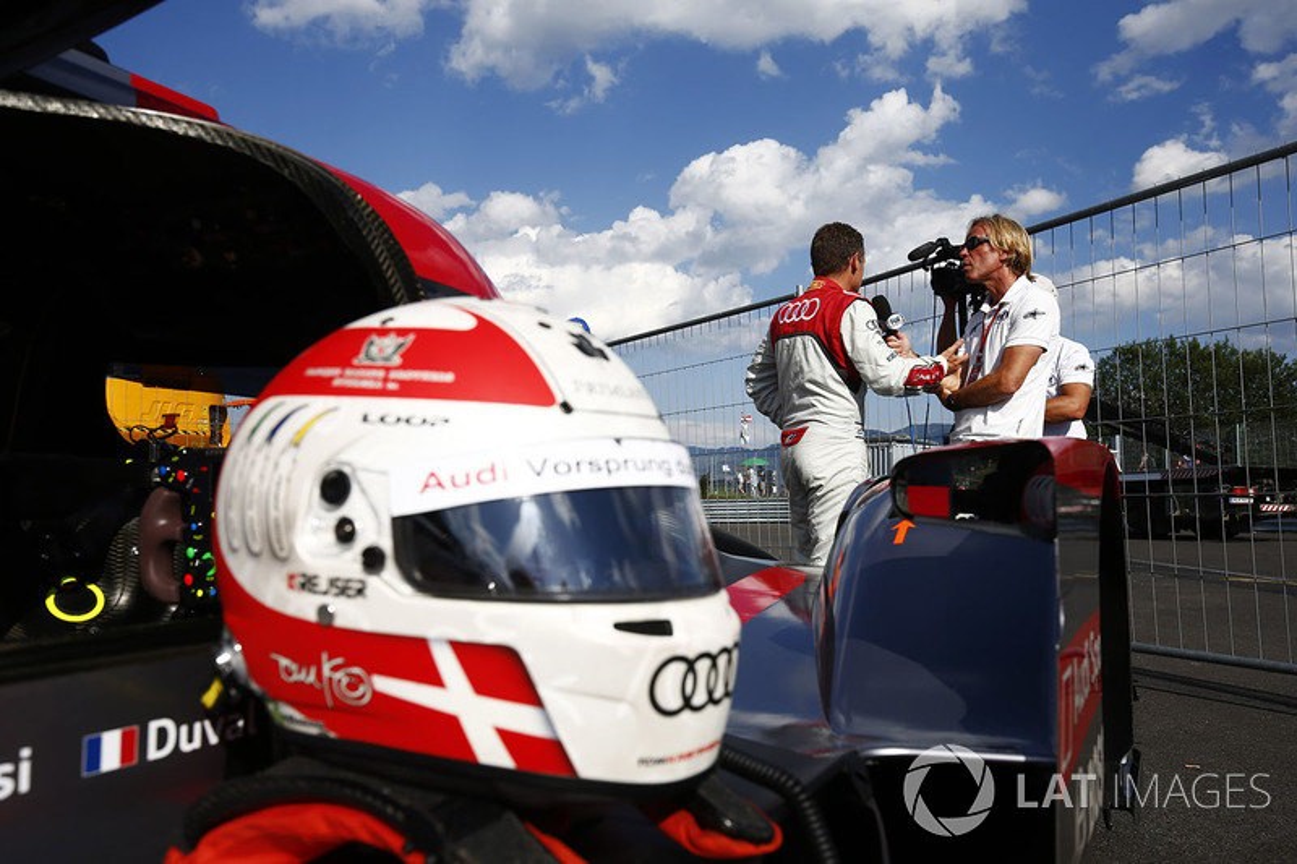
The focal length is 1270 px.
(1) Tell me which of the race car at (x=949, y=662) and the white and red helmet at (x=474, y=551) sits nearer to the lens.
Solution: The white and red helmet is nearer.
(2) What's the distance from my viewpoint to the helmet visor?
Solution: Maybe 868 millimetres.
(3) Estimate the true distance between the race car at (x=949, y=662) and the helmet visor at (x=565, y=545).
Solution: They're about 424 millimetres apart.
